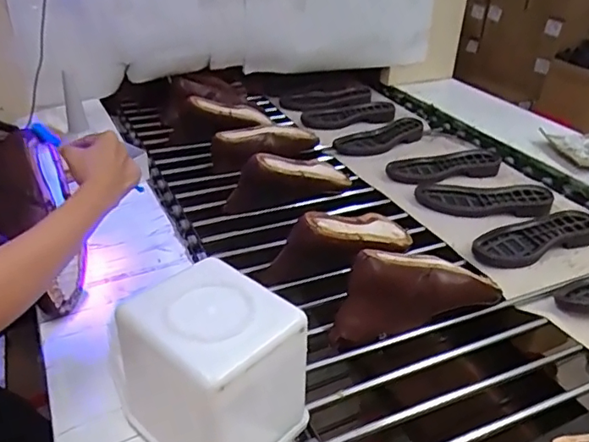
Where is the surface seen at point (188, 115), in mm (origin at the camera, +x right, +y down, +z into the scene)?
(-270, -268, 1369)

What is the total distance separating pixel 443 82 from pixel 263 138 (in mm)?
897

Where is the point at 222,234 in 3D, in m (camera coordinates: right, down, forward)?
(-0.135, 0.025, 1.021)

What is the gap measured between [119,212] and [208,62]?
0.729 m

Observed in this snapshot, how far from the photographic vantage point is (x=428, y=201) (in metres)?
1.138

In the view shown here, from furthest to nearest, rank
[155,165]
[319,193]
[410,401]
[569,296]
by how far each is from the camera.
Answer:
[155,165] → [319,193] → [569,296] → [410,401]

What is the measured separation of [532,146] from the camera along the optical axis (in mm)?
1417

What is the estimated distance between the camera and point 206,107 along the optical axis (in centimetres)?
137.4

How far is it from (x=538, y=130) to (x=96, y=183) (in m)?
1.162

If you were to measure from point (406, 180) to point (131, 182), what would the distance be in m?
0.712

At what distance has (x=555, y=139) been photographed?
1374 mm

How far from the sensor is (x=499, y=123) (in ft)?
4.843

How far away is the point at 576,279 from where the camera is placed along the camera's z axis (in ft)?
3.031

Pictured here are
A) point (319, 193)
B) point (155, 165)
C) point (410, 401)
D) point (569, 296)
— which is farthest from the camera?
point (155, 165)

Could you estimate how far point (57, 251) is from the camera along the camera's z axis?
58.4 centimetres

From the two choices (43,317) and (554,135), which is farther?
(554,135)

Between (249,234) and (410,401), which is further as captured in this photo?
(249,234)

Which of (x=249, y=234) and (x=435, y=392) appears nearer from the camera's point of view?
(x=435, y=392)

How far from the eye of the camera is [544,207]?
1101mm

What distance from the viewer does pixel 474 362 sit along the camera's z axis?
0.754 metres

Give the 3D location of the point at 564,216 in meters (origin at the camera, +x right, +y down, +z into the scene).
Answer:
(0.530, -0.009, 1.057)

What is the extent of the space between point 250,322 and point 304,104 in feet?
4.151

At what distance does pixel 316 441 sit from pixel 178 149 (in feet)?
2.940
